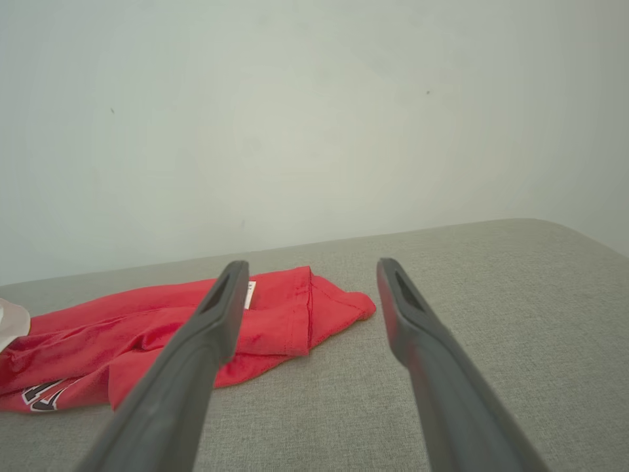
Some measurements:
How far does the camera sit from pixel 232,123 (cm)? 58.2cm
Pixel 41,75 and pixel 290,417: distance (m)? 0.704m
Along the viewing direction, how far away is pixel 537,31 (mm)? 514mm
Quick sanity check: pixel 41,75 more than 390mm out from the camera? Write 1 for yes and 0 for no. 1
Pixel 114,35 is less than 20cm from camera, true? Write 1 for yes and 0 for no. 0
